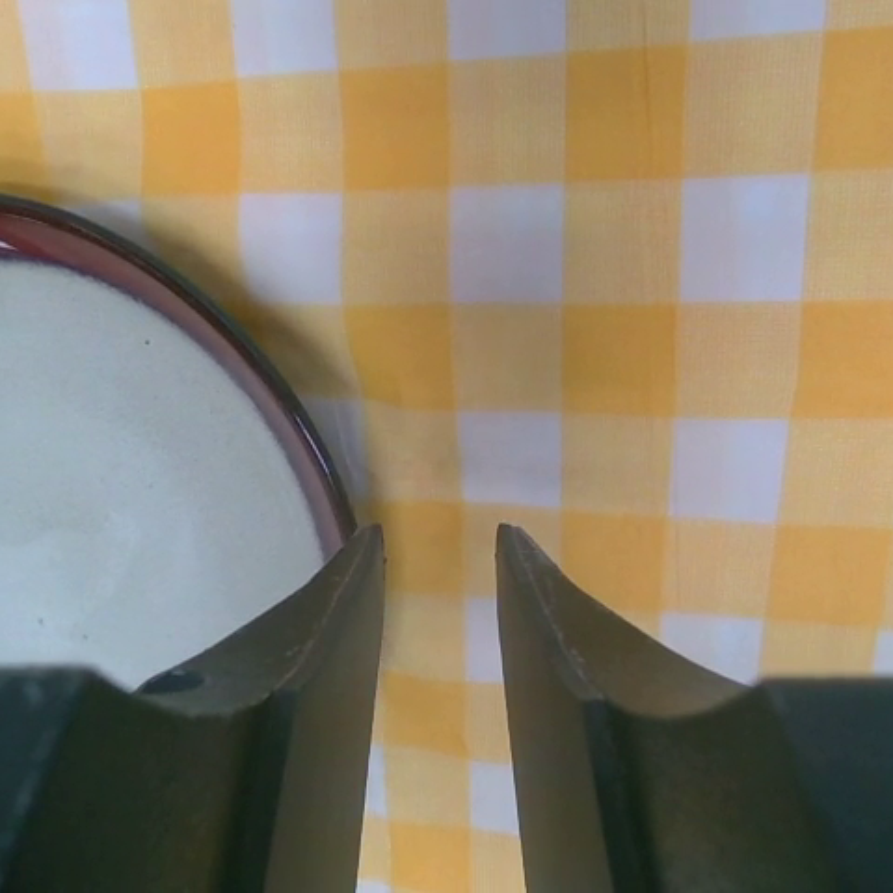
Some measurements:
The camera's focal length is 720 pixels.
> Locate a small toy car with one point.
I can't spot any small toy car.
> In this wrist-cam shot, is the plate @ (51, 426) on the left or the right side of the fingers?
Left.
